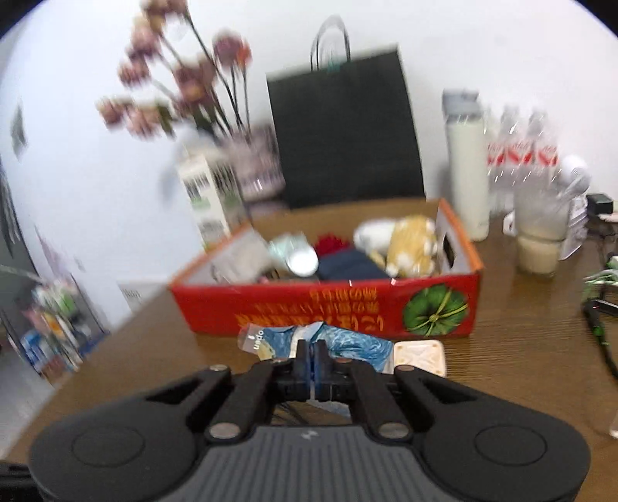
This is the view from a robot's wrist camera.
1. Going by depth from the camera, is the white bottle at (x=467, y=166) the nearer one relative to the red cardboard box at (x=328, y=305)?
No
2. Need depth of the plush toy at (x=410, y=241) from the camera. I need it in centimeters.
32.9 cm
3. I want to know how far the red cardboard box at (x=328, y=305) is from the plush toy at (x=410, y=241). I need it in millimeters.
144 mm
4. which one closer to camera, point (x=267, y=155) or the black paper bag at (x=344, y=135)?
The black paper bag at (x=344, y=135)
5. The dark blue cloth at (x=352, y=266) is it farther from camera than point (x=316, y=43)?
No
